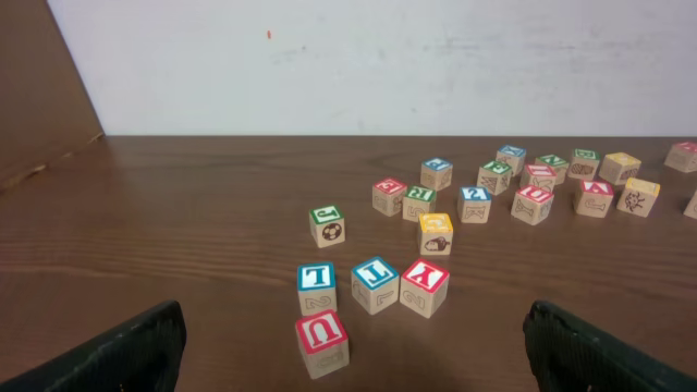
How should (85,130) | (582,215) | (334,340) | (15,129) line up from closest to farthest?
(334,340) < (582,215) < (15,129) < (85,130)

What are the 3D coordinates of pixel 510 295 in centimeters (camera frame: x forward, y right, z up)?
(30.9, 14.0, -8.7)

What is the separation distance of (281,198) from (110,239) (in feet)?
0.645

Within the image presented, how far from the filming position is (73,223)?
42.5 centimetres

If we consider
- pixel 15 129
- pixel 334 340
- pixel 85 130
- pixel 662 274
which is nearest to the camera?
pixel 334 340

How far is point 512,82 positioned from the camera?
553 millimetres

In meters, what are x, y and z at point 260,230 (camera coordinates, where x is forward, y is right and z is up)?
(0.401, -0.102, -0.038)

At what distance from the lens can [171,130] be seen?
0.651m

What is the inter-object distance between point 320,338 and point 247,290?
109 millimetres

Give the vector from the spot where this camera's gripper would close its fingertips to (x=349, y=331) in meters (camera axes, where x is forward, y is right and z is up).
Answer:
(0.188, -0.001, -0.075)

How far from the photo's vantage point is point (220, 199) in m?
0.458

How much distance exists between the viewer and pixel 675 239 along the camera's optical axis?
36.2 centimetres

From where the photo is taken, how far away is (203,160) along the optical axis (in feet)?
1.832

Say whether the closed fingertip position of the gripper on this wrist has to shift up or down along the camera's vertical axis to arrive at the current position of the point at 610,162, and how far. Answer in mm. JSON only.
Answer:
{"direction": "up", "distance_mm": 77}

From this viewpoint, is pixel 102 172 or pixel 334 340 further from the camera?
pixel 102 172

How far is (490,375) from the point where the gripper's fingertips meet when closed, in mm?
206

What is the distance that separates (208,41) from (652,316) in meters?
0.650

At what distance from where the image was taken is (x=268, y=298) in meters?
0.315

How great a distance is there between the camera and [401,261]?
0.349 m

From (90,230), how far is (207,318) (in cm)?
22.4

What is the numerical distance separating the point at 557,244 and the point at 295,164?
0.354 meters

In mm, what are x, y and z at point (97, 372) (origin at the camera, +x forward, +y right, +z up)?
(65, -47, -33)

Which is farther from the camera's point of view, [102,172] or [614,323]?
[102,172]

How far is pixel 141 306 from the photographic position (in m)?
0.313

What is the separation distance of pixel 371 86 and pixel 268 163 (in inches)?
8.23

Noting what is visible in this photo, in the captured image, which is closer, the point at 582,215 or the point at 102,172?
the point at 582,215

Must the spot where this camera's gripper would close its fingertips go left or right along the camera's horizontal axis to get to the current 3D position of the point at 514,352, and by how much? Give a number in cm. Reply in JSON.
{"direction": "right", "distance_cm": 12.3}
